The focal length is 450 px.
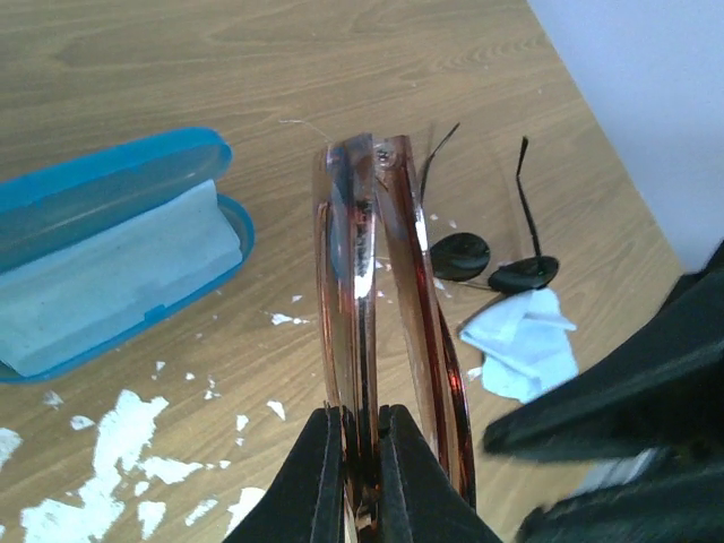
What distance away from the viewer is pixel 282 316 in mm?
303

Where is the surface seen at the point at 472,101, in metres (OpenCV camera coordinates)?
(0.119, -0.186, 0.469)

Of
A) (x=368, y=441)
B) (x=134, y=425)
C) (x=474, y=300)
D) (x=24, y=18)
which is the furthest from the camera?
(x=474, y=300)

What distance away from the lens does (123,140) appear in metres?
0.286

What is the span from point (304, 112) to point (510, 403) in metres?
0.298

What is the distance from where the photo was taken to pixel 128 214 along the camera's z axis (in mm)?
247

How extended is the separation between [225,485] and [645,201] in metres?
0.611

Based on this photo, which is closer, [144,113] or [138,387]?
[138,387]

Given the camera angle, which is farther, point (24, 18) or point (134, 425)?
point (24, 18)

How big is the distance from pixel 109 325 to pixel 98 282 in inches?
1.02

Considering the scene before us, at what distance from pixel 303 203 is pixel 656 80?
52.4 cm

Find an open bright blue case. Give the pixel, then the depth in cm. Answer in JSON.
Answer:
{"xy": [108, 256], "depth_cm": 25.2}

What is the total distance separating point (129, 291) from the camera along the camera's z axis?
0.259 meters

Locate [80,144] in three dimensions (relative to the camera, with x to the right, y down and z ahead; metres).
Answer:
(-0.173, -0.082, 0.272)

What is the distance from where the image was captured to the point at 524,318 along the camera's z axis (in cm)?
40.3

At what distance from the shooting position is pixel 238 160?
320mm

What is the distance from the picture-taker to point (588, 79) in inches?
24.56

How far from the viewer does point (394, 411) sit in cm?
8.8
